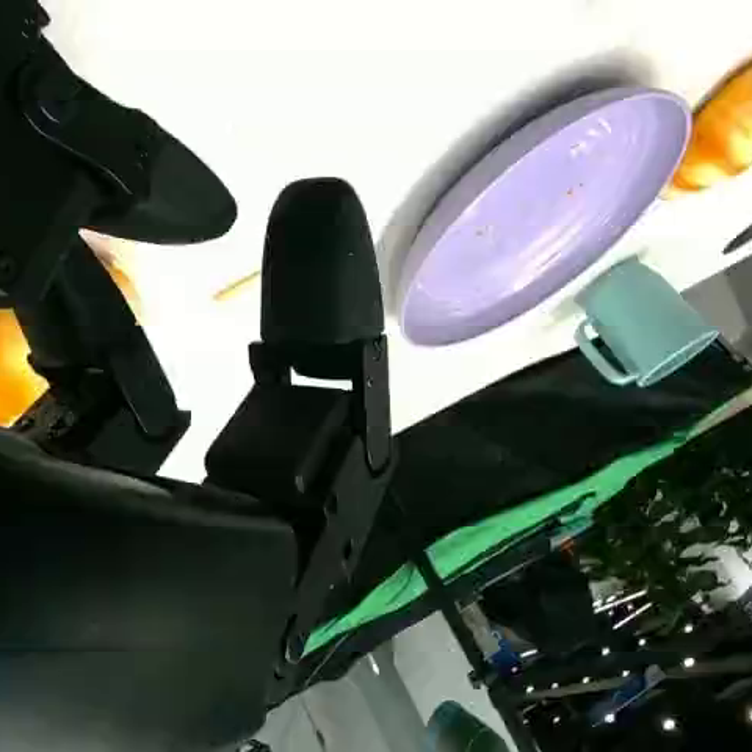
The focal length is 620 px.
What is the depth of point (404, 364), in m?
0.488
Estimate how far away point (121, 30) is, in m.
0.174
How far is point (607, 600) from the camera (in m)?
4.123
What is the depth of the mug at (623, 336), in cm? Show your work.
Physical size ~ 9.3 cm
Edge pixels: (592, 364), (676, 291)
Size in pixels = sqrt((676 - 592)**2 + (364 - 291)**2) = 111 px
Depth = focal length * physical size / size in pixels = 620 * 9.3 / 111 = 51.9 cm
